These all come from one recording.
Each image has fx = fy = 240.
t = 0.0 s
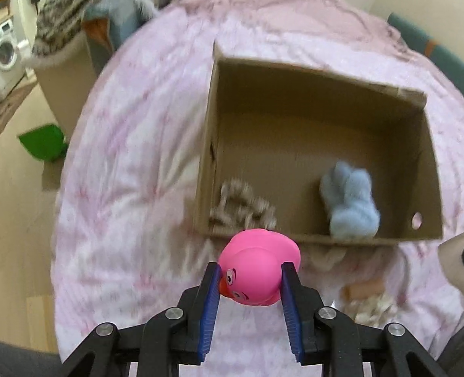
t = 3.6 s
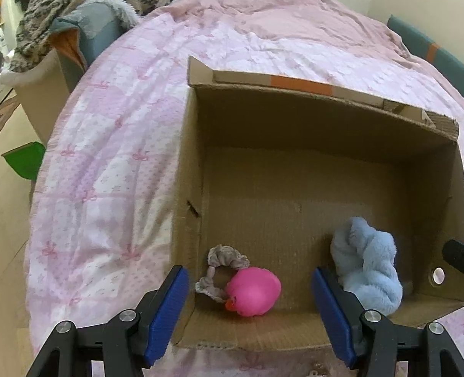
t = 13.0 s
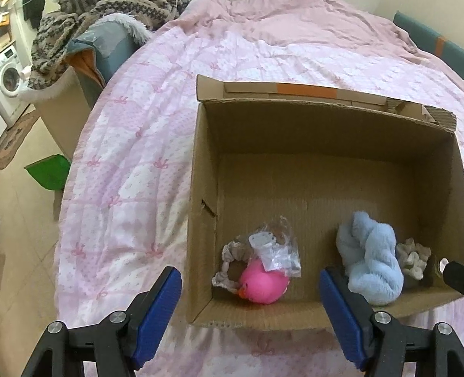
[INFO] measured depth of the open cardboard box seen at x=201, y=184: 0.195 m
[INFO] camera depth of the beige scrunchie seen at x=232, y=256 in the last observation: 0.247 m
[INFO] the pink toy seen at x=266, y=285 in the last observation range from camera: 0.194 m
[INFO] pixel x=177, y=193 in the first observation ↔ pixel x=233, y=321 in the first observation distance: 0.171 m
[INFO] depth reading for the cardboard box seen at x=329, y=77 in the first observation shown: 0.232 m
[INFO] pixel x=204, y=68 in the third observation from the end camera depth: 0.476 m
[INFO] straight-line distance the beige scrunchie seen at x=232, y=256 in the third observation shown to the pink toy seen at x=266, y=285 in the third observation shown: 0.062 m
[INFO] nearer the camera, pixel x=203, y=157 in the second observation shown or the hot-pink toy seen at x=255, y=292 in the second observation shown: the hot-pink toy seen at x=255, y=292 in the second observation shown
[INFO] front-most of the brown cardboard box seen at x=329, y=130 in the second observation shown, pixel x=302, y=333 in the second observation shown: pixel x=302, y=333 in the second observation shown
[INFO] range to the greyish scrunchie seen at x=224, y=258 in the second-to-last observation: 0.219 m
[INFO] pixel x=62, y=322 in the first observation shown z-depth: 0.180 m
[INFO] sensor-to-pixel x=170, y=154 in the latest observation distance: 0.351 m
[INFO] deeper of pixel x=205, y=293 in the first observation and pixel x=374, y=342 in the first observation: pixel x=205, y=293 in the first observation
